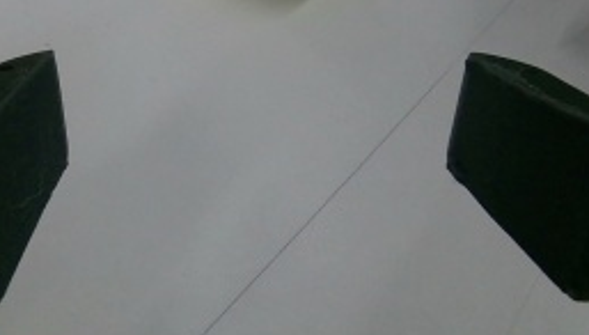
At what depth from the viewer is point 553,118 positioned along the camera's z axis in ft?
0.273

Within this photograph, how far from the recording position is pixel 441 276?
0.771ft

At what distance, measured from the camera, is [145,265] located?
19.5 cm

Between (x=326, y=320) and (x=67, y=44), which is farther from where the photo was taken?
(x=67, y=44)

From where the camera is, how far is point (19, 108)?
0.256 ft

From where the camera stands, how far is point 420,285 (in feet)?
0.754

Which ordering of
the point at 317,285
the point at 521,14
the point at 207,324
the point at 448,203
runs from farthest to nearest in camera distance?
the point at 521,14
the point at 448,203
the point at 317,285
the point at 207,324

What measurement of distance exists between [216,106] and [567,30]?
250 mm

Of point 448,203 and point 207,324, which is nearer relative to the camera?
point 207,324

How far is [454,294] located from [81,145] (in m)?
0.176

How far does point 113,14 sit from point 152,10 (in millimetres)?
21

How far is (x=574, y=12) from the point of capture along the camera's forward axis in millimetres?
360

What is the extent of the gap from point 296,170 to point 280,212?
0.023 metres

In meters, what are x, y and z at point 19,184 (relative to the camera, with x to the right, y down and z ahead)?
(-0.046, 0.003, 0.079)

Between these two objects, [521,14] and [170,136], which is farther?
[521,14]

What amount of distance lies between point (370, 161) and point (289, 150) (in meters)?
0.041

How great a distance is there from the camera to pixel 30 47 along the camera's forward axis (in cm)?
22.4

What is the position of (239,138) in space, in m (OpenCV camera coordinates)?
(-0.026, -0.014, 0.235)

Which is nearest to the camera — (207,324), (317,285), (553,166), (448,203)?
(553,166)

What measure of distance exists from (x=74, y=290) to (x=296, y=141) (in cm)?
12.0

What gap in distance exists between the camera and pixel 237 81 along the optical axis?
0.820 ft

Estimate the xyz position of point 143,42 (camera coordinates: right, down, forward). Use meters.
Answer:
(-0.078, -0.064, 0.244)

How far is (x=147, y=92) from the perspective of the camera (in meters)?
0.231
